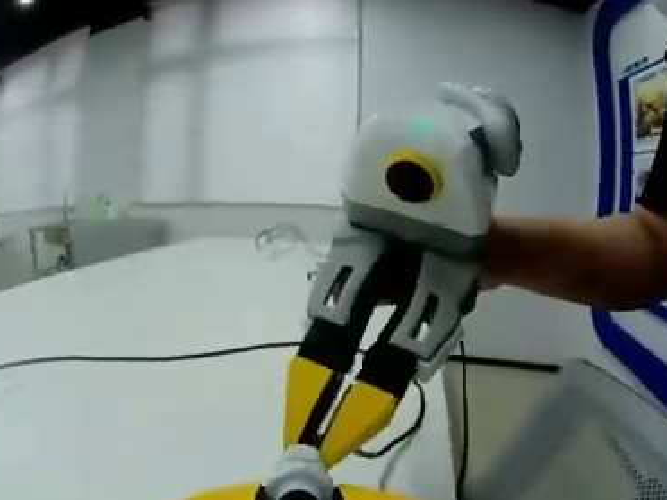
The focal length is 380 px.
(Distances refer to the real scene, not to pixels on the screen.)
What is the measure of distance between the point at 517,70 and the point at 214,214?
8.095 ft

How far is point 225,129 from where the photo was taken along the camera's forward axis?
2.670 metres

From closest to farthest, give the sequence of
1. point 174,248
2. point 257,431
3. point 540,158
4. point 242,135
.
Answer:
1. point 257,431
2. point 174,248
3. point 540,158
4. point 242,135

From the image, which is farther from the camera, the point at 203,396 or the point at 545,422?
the point at 203,396

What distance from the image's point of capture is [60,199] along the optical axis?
300.8cm

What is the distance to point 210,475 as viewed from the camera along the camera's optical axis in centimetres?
29.2

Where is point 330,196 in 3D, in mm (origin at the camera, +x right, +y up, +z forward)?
(-15, 374, 2615)

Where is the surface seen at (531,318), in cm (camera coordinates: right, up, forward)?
(139.0, -41.7, 236.2)

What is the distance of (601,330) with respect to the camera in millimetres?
1925

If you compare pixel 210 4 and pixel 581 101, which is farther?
pixel 210 4

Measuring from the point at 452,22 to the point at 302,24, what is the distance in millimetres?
1077

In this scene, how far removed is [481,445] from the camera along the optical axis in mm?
1599

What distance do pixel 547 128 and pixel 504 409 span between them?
1872 millimetres

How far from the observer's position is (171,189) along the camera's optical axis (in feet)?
9.176

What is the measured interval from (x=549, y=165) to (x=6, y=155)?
17.338ft

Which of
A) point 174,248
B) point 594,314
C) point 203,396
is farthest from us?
point 594,314

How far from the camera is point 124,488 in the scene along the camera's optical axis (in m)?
0.251

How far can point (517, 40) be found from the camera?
2.204 m

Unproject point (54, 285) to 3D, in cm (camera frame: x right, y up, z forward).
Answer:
(-83.0, -7.3, 91.3)

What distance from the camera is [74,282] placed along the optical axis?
3.169ft

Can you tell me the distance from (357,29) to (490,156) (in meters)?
2.737

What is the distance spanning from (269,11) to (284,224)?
170.0cm

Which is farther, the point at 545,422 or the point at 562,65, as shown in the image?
the point at 562,65
